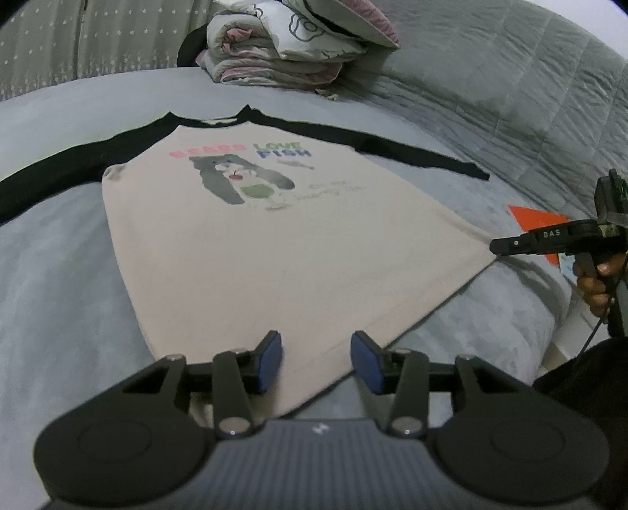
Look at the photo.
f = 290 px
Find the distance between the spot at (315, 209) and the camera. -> 0.281m
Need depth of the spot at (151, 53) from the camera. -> 1.525m
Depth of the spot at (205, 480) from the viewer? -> 0.041m
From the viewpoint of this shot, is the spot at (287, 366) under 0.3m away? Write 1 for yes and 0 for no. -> 1
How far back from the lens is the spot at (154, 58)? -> 1.567m
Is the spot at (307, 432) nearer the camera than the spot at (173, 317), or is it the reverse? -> The spot at (307, 432)
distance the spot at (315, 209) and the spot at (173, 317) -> 0.175m
